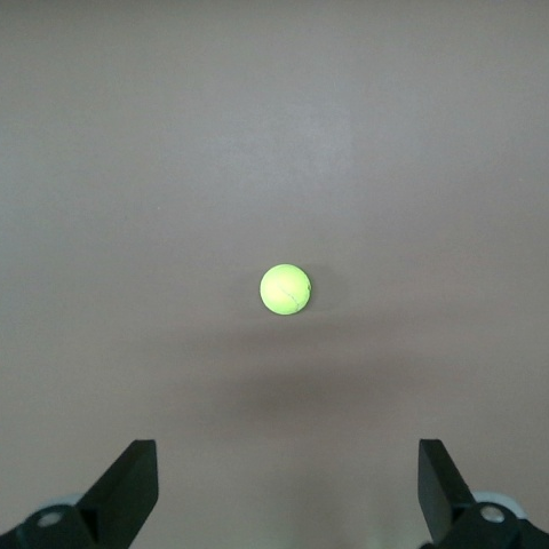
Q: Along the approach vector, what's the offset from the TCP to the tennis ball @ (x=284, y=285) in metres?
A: Roughly 0.394 m
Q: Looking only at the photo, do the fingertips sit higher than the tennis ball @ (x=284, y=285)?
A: No
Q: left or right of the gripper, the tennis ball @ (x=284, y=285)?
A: Left
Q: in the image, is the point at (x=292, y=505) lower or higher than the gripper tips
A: Lower
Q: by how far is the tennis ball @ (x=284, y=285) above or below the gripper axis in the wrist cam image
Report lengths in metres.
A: Up by 0.020 m
